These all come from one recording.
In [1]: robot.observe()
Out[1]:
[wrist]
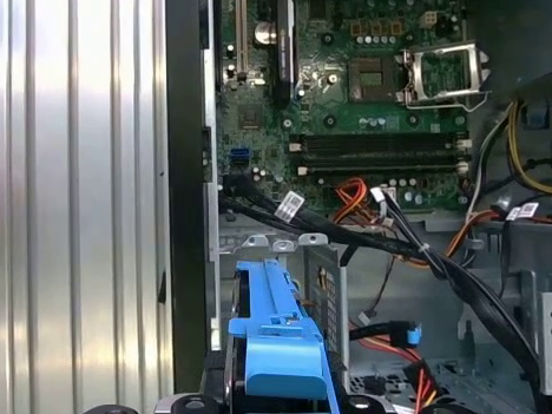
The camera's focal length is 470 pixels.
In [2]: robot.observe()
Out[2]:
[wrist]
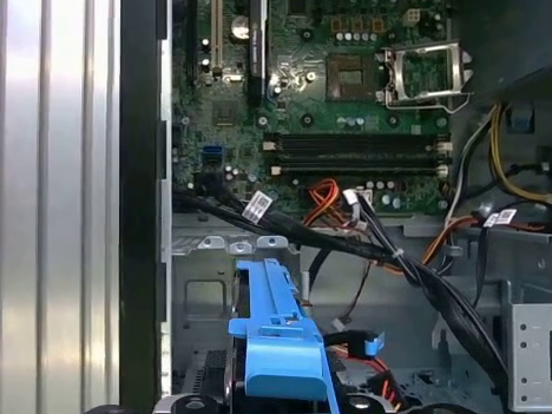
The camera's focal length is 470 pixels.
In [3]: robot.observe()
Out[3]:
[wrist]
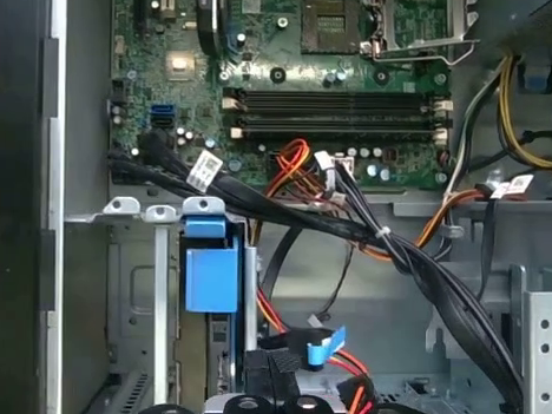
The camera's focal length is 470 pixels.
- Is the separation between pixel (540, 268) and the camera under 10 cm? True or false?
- False.
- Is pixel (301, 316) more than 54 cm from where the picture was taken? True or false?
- False.
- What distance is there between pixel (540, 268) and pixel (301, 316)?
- 16.8 cm.
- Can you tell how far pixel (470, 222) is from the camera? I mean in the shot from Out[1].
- 41.8 cm.
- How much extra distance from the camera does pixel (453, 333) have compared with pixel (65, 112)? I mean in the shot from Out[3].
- 6.0 cm.
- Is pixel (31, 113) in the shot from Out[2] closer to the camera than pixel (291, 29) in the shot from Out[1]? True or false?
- False.
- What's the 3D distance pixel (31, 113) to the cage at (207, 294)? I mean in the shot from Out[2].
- 22.9 cm.
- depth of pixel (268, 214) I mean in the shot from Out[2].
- 33.6 cm.
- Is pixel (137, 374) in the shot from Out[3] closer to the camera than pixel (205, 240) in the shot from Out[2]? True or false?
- False.
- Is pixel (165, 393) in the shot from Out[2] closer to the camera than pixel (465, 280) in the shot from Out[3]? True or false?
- True.
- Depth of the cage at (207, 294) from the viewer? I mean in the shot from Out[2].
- 41.7 cm.
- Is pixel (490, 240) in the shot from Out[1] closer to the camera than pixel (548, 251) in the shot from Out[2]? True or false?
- False.
